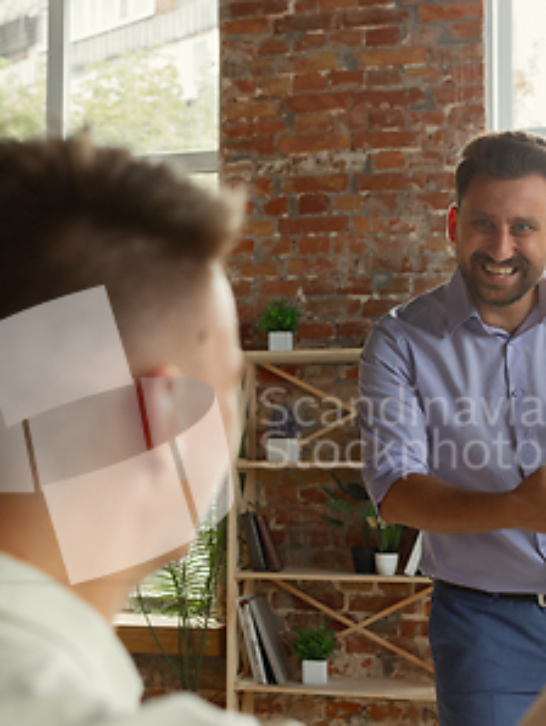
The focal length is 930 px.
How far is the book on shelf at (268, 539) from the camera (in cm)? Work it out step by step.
Edge pixels: (262, 513), (276, 572)
Actual size ≈ 22.5 cm
Size in the image = √((276 - 262)² + (572 - 513)²) = 61 px
Depth = focal length × actual size / size in the image = 930 × 22.5 / 61 = 343.0 cm
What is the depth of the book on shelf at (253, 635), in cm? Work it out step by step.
Edge pixels: (243, 597), (261, 684)
Actual size ≈ 32.4 cm
Size in the image = √((261 - 243)² + (684 - 597)²) = 89 px
Depth = focal length × actual size / size in the image = 930 × 32.4 / 89 = 338.6 cm
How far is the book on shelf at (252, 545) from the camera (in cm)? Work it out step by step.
Edge pixels: (246, 511), (258, 571)
Actual size ≈ 22.7 cm
Size in the image = √((258 - 246)² + (571 - 511)²) = 61 px
Depth = focal length × actual size / size in the image = 930 × 22.7 / 61 = 346.1 cm
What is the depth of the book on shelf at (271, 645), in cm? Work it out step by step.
Edge pixels: (259, 595), (286, 684)
Actual size ≈ 34.3 cm
Size in the image = √((286 - 259)² + (684 - 595)²) = 93 px
Depth = focal length × actual size / size in the image = 930 × 34.3 / 93 = 343.0 cm
